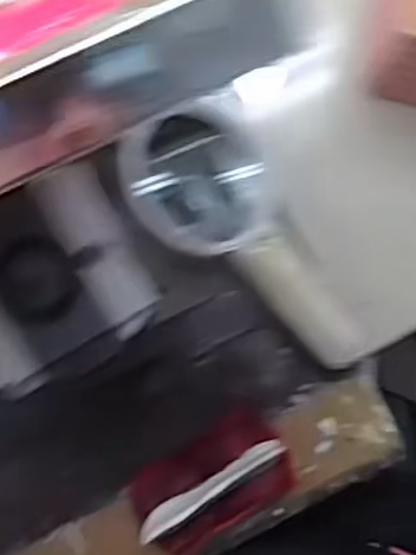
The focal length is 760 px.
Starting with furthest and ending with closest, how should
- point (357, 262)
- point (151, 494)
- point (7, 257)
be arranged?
point (357, 262) > point (151, 494) > point (7, 257)

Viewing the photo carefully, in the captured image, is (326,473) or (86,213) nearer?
(86,213)

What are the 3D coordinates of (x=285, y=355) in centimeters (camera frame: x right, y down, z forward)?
(4.3, 4.3, 42.0)

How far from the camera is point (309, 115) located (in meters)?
0.424

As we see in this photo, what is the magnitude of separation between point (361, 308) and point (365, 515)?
168mm

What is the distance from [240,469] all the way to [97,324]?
110mm

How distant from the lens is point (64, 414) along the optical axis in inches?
16.96

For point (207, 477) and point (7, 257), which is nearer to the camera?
point (7, 257)

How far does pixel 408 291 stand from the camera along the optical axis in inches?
17.40

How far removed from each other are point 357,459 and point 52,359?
0.616ft

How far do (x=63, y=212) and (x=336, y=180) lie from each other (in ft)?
0.533

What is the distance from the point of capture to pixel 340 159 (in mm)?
430

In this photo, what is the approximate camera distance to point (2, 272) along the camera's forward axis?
1.132 ft

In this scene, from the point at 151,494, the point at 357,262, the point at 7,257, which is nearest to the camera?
the point at 7,257

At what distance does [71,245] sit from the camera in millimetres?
345

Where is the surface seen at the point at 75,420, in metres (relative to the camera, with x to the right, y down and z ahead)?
(-0.076, 0.081, 0.435)

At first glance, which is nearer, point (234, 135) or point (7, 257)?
point (7, 257)

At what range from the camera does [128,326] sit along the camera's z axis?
35.4 centimetres

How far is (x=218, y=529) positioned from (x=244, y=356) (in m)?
0.096

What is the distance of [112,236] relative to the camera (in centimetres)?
35.1

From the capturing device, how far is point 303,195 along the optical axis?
42.8 centimetres

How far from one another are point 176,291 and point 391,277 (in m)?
0.127

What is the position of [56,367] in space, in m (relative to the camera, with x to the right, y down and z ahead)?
(-0.068, 0.040, 0.344)
